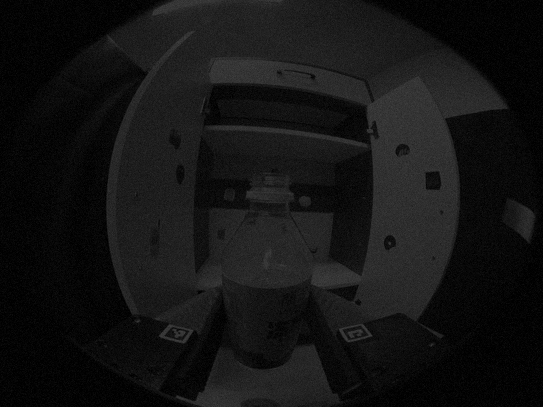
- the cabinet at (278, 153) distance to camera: 24in
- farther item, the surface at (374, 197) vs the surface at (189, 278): the surface at (374, 197)
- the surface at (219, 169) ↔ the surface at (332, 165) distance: 18in
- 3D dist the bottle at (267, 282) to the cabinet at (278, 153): 22in
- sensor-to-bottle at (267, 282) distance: 4in
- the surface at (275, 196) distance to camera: 4in
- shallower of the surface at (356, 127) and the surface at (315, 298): the surface at (315, 298)
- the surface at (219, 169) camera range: 25in
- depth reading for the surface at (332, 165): 27in
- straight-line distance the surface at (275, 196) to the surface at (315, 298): 3in
